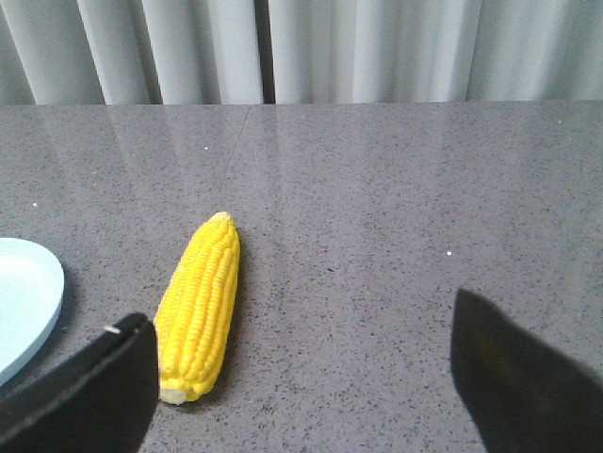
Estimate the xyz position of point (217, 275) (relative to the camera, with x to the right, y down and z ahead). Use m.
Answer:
(-0.059, 0.043, 0.336)

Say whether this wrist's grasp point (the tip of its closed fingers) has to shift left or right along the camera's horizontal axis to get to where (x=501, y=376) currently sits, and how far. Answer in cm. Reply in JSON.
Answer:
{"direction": "right", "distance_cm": 3.7}

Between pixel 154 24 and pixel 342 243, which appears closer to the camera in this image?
pixel 342 243

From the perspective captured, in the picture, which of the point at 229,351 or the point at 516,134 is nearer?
the point at 229,351

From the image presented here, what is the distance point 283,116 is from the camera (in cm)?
65.1

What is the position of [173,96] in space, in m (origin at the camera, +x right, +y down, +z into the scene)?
(-0.192, -0.183, 0.717)

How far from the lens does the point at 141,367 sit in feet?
0.34

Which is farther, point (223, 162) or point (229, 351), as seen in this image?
point (223, 162)

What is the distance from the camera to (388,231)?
1.431 ft

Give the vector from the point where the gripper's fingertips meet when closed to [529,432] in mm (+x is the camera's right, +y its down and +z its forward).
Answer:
(38, 7, -33)

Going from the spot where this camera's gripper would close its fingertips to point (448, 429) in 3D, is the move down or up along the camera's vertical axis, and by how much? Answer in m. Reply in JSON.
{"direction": "down", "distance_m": 0.096}

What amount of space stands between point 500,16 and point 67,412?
0.69m

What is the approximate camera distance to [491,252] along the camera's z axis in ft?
1.34

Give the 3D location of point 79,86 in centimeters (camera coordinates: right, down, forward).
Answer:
(-33.9, -20.0, 72.5)

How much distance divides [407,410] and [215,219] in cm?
21.3

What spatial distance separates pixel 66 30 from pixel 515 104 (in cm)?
65.0

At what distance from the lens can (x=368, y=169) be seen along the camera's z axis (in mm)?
528

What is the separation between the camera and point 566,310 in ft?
1.16

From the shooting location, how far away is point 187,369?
27.8 cm

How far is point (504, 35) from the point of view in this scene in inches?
24.99

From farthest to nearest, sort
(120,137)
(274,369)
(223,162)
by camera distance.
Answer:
(120,137) > (223,162) > (274,369)

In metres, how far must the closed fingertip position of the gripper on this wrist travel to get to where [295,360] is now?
0.22

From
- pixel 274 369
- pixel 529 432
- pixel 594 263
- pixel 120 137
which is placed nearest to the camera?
pixel 529 432

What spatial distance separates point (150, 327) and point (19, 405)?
0.04 meters

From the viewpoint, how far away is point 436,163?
532 millimetres

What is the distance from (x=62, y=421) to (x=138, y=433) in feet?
0.11

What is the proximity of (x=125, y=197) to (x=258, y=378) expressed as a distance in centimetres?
27.6
